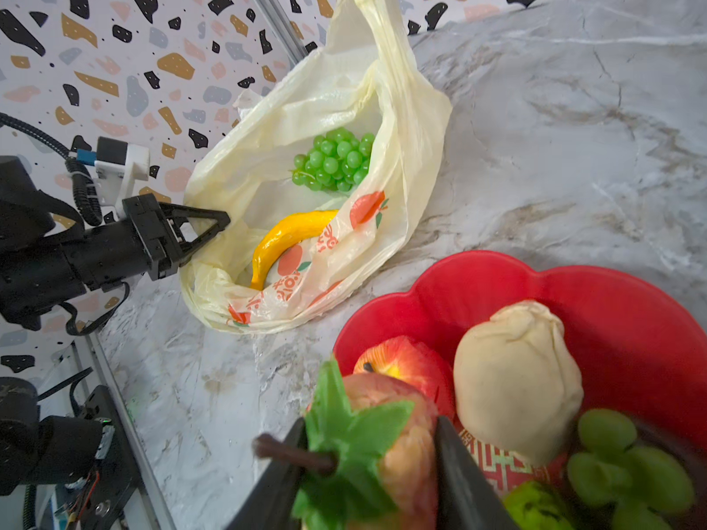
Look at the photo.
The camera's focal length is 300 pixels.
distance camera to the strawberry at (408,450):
2.9 inches
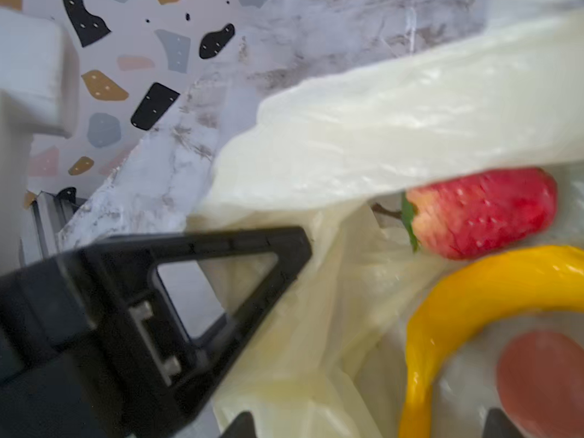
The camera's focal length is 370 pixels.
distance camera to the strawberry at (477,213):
6.3 inches
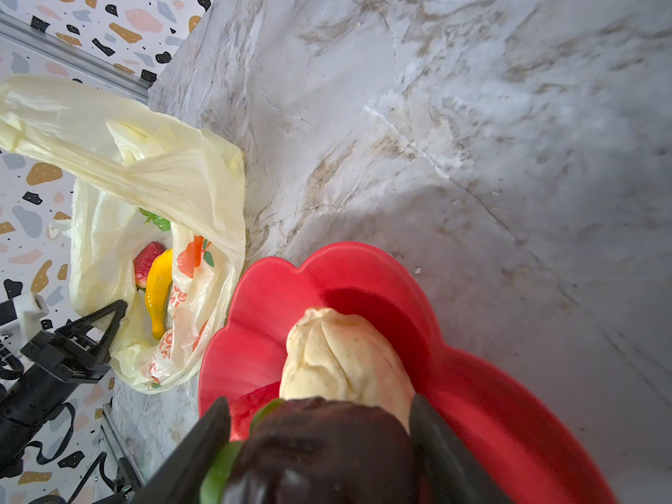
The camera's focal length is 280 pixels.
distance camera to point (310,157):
9.6 inches
